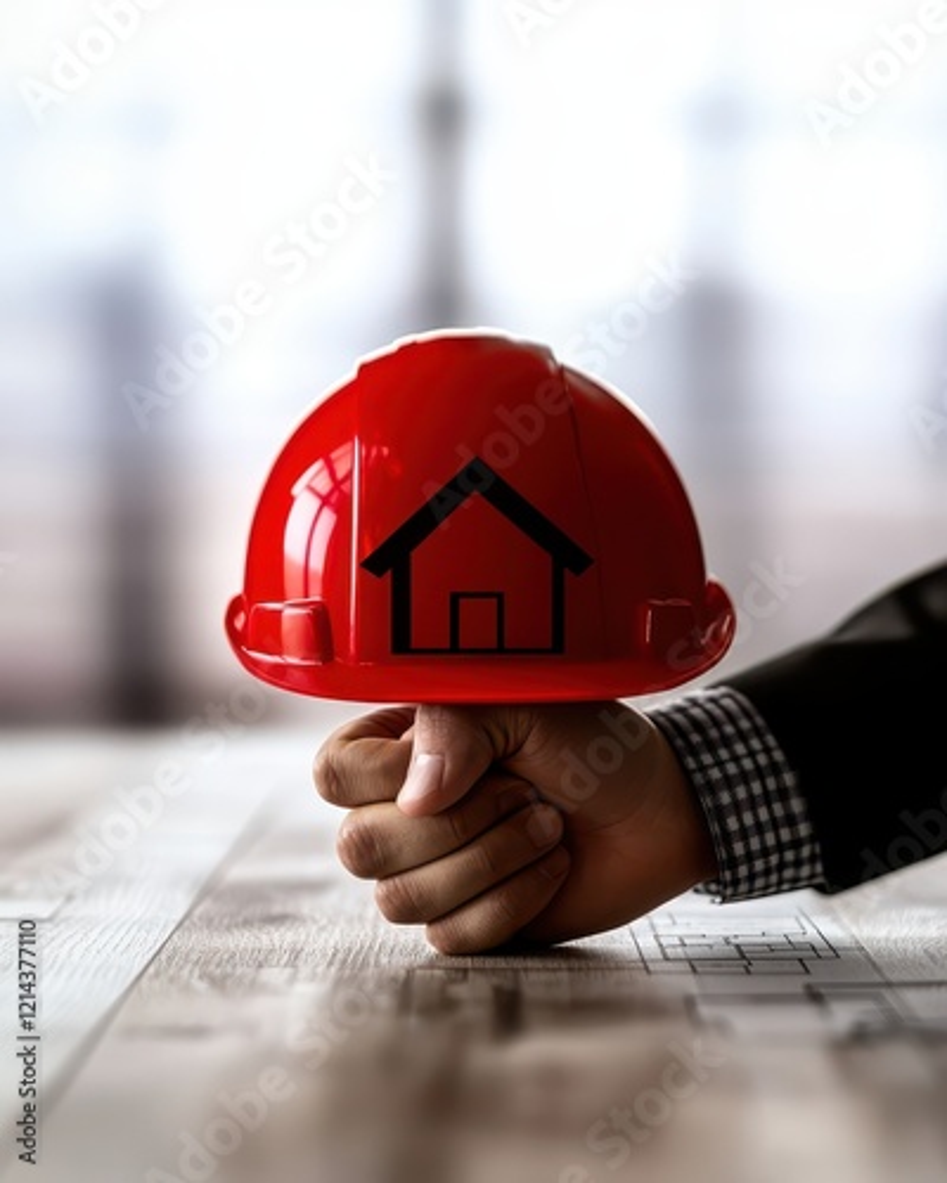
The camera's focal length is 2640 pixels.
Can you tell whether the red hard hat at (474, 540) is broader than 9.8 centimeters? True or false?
true
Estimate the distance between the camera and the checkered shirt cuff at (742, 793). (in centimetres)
approximately 88.4 centimeters
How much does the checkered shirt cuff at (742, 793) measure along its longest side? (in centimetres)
approximately 7.4 centimeters
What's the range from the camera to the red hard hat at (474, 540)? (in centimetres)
approximately 80.5 centimeters
